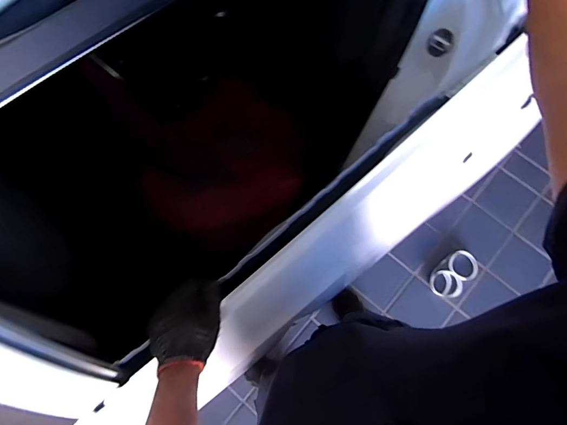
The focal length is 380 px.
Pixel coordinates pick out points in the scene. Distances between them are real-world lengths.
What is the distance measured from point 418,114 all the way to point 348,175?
16.2cm

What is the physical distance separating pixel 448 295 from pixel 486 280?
0.17m

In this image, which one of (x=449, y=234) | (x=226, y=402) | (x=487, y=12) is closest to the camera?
(x=487, y=12)

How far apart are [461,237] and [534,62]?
1347mm

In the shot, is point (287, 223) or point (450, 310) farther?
point (450, 310)

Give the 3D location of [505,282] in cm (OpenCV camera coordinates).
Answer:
(90.6, 28.6, 154.7)

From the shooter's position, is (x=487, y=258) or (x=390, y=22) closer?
(x=390, y=22)

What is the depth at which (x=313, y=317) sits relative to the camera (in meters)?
1.50

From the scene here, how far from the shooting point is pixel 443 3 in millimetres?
784

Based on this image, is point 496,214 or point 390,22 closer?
point 390,22

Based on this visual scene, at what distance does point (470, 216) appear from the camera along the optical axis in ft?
5.35

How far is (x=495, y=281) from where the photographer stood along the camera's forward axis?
1551 mm

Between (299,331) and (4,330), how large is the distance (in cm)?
119.3

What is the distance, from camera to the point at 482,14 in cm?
80.0

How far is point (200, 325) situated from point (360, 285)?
3.737ft

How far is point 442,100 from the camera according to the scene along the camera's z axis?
0.65 metres

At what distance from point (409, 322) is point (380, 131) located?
890 millimetres

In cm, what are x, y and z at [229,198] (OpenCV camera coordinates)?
(-18.8, -5.0, 132.5)

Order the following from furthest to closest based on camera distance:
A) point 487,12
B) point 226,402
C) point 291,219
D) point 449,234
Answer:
point 449,234, point 226,402, point 487,12, point 291,219

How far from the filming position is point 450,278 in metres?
1.56

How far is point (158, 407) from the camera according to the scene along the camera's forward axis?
46.3 cm

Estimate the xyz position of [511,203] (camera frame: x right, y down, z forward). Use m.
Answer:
(0.926, -0.039, 1.543)

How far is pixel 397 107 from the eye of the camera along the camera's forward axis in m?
0.95
